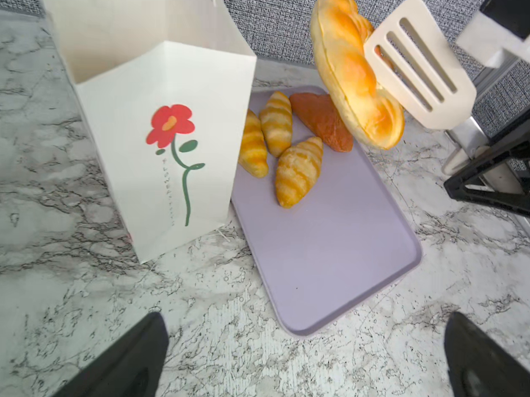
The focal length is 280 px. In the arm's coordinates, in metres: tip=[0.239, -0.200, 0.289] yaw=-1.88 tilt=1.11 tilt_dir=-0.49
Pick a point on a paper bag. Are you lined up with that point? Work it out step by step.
Paper bag: at (166, 112)
Spot straight below the gripper: (213, 366)
Gap right in the image ≈ -0.074 m
Gap up in the image ≈ 0.127 m
Image right, in the arm's axes = (cos(yaw), sin(yaw)) = (cos(-1.88), sin(-1.88)) = (-0.304, -0.953)
Image up, in the arm's axes = (-sin(yaw), cos(yaw)) = (0.953, -0.304)
Move = gap right * image right + gap up * image up = -0.074 * (-0.304, -0.953) + 0.127 * (0.953, -0.304) = (0.144, 0.032) m
Target = tip + move = (0.239, -0.200) + (0.144, 0.032) = (0.383, -0.168) m
Length of the move = sqrt(0.144^2 + 0.032^2) = 0.148 m
Lined up (within 0.02 m)? 0.148 >= 0.02, so no
